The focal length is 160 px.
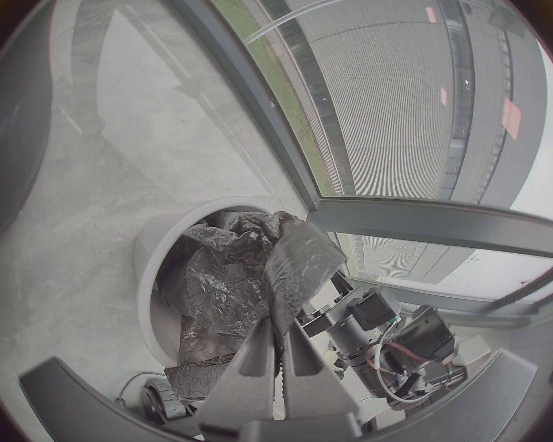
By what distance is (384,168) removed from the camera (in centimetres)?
53.3

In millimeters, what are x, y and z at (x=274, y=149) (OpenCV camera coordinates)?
(-7, -259, 566)

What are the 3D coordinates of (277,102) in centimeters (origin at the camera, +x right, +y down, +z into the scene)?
(0.4, -39.7, 47.5)

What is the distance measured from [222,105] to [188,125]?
127 millimetres

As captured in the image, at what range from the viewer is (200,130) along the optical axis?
1.121 ft

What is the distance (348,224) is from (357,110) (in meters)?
0.451

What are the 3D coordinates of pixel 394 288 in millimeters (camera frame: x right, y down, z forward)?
(1440, 804, 1607)

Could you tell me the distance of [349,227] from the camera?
0.669m

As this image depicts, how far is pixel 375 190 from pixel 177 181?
2.400 ft

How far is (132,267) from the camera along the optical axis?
9.68 inches

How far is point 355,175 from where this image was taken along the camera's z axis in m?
0.628

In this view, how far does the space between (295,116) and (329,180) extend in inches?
12.79

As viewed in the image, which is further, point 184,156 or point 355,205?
point 355,205

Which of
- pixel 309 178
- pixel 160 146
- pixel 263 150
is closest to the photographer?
pixel 160 146

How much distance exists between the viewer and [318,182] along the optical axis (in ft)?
2.458

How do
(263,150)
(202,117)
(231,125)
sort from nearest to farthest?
1. (202,117)
2. (231,125)
3. (263,150)

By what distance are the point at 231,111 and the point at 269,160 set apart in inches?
8.14

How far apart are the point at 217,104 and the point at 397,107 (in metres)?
0.500

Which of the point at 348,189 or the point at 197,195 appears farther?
the point at 348,189

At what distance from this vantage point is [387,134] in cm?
42.6

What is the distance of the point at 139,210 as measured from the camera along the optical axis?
0.839 ft

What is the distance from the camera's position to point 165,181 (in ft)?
0.965

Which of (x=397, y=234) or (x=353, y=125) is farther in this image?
(x=397, y=234)
